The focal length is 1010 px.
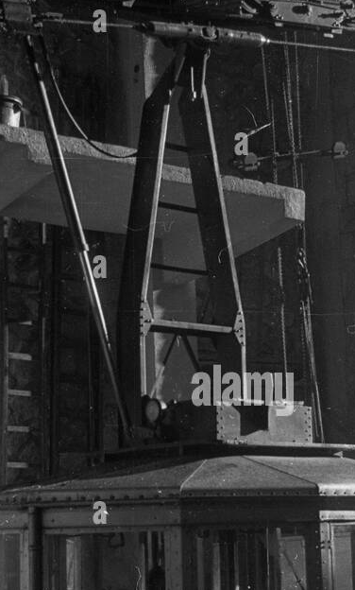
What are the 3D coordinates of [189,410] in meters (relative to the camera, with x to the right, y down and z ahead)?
(0.08, 0.75, 6.55)

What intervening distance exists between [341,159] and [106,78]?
339 cm

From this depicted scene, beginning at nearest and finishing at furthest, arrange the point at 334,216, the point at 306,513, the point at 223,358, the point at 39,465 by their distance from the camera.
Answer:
1. the point at 306,513
2. the point at 223,358
3. the point at 39,465
4. the point at 334,216

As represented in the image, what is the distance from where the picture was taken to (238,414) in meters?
6.47

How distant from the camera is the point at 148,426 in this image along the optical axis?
6.47 meters

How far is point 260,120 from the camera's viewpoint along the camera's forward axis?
14.8m

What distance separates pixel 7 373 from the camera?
11819 mm

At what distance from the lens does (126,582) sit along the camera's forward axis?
18.4 ft

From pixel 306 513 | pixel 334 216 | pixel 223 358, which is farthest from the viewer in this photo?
pixel 334 216

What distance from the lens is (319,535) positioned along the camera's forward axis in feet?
18.9

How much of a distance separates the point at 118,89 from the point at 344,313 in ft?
13.7

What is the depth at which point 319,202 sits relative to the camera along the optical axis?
1445 cm

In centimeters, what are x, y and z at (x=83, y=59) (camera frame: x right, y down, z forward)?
(-119, -299, 1360)

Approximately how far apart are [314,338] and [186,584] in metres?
8.86

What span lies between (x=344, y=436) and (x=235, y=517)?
826cm

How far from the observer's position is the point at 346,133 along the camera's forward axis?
47.2 feet

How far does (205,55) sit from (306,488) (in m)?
3.53

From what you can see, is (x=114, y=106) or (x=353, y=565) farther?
(x=114, y=106)

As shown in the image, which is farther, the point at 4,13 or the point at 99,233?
the point at 99,233

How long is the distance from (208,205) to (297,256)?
7097mm

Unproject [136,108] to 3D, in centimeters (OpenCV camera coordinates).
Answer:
(-49, -224, 1276)

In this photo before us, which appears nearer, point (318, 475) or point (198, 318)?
point (318, 475)

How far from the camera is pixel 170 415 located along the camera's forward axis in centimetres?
655
